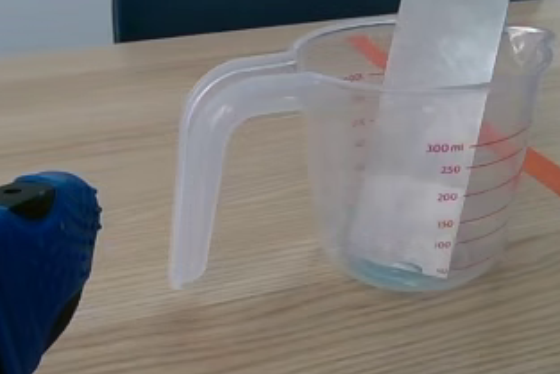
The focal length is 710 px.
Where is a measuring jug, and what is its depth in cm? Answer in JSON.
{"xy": [330, 79], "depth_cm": 22.4}
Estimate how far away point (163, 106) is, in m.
0.46
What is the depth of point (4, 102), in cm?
47.4
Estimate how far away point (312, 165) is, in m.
0.26
